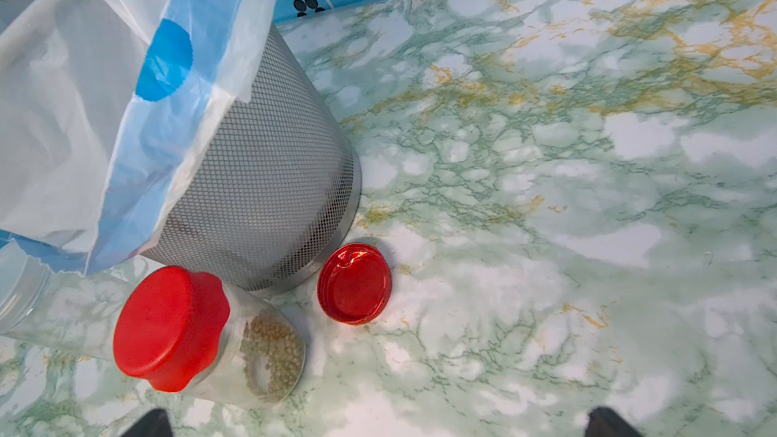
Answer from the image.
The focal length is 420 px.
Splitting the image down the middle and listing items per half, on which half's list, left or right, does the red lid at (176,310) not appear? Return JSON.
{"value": "right"}

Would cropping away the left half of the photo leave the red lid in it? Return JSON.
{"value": "no"}

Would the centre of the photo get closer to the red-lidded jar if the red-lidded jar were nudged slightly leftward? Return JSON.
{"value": "no"}

